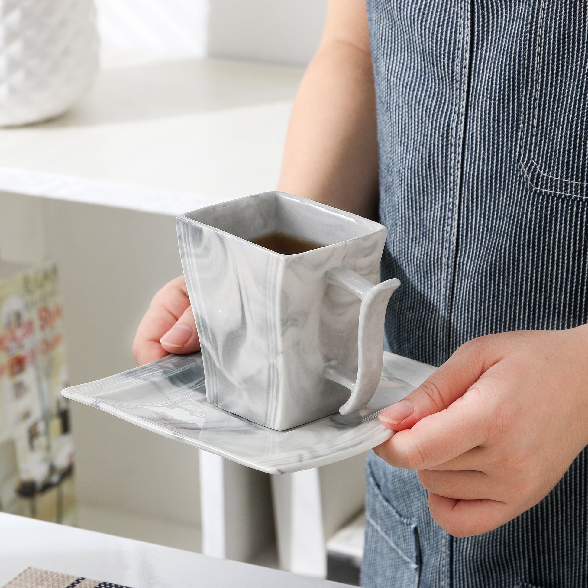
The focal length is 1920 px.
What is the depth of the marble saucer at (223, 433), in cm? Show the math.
Edges: (61, 392), (415, 389)
Actual span ≈ 13.7 cm
Apparent span = √((415 − 61)² + (392 − 389)²) = 354 px
Distance = focal length × actual span / apparent span = 1920 × 13.7 / 354 = 74.3 cm
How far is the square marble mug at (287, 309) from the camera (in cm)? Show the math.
Edges: (284, 192), (284, 429)
Actual span ≈ 9.1 cm
Apparent span = 429 − 192 = 237 px
Distance = focal length × actual span / apparent span = 1920 × 9.1 / 237 = 73.7 cm
